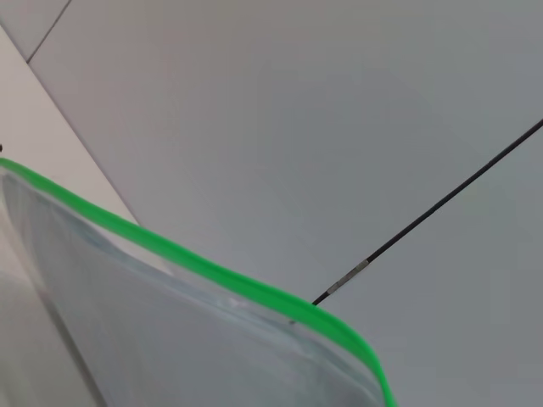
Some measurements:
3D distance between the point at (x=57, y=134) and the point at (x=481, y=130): 39.2 centimetres.
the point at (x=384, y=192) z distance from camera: 38.3 centimetres.
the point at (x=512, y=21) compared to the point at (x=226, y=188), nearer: The point at (x=512, y=21).
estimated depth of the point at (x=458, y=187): 35.8 centimetres.
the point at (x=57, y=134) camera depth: 51.3 centimetres.
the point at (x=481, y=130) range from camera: 34.8 centimetres.
